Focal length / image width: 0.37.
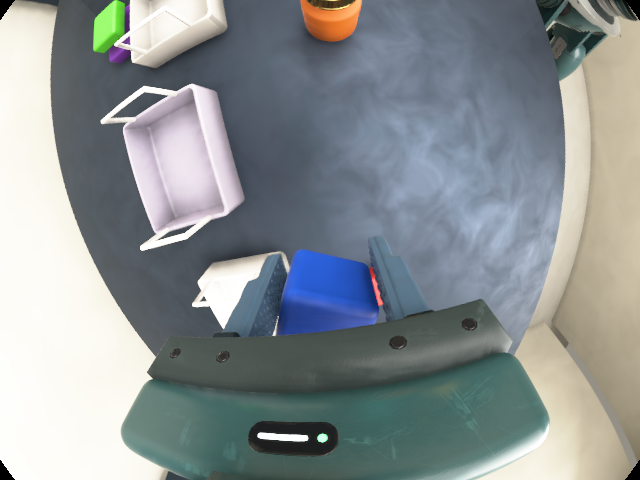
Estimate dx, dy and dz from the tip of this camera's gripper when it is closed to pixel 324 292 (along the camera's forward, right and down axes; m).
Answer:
(-0.042, -0.002, 0.013)

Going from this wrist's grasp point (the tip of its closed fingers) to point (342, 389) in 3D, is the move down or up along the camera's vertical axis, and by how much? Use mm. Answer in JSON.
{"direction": "down", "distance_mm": 23}

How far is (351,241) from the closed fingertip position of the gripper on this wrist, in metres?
0.154

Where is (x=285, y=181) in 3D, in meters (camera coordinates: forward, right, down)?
(0.272, -0.041, -0.070)

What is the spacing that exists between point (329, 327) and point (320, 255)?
47mm

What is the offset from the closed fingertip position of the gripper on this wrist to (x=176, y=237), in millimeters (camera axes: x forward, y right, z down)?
(37, -138, -15)

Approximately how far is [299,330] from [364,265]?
5.8cm

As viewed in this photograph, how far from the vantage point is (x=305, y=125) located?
0.799 feet

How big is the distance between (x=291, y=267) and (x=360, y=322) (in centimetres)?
4.8

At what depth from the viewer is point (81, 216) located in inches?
11.89

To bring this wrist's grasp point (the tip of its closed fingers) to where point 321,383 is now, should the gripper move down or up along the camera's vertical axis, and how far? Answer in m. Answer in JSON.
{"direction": "down", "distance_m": 0.022}

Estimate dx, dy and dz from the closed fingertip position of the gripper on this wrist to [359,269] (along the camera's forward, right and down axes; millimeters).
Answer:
(-14, 19, 5)

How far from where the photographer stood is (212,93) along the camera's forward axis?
21.2cm

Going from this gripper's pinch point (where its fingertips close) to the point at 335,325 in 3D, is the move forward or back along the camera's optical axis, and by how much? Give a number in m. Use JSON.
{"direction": "back", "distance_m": 0.041}

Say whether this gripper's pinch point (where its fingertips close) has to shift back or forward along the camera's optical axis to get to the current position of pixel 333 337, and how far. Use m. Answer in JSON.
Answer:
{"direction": "back", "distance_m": 0.091}

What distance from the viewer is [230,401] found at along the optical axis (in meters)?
0.045

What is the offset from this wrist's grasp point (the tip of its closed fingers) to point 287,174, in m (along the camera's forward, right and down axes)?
(0.116, -0.043, -0.090)

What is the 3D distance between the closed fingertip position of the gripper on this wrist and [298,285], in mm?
45

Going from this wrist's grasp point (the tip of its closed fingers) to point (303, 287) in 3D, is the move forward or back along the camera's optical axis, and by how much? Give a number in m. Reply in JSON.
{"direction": "back", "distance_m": 0.042}

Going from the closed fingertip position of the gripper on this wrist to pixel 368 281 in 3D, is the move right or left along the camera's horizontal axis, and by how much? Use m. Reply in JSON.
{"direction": "right", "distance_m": 0.023}
